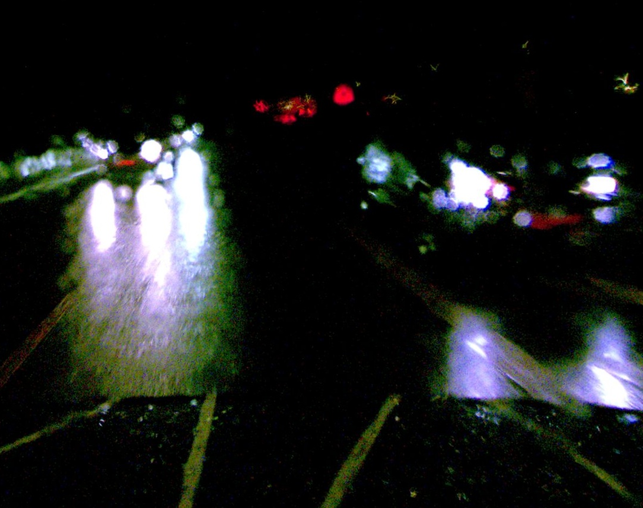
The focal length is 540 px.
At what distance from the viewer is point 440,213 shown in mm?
5752

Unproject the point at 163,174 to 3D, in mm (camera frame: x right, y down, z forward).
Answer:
(-4556, -2193, 15327)

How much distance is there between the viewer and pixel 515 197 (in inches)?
218

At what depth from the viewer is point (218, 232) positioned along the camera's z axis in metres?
8.19

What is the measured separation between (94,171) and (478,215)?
1487 centimetres

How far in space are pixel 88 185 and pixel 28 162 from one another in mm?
2179

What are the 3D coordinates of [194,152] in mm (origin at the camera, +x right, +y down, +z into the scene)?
(-6146, -4778, 25928)

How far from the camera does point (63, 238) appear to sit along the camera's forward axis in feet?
25.3

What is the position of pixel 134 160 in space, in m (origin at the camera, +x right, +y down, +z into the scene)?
(-5.11, -2.43, 14.28)

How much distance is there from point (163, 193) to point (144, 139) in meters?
6.09

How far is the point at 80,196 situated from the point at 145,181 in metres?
2.86

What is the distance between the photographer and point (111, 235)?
7.86 m

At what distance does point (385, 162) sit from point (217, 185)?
22.6 feet

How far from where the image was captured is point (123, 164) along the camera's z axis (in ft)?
46.5

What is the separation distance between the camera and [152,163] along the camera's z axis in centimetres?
1455

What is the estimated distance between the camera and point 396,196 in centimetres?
699

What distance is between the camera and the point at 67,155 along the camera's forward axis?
17.7 m
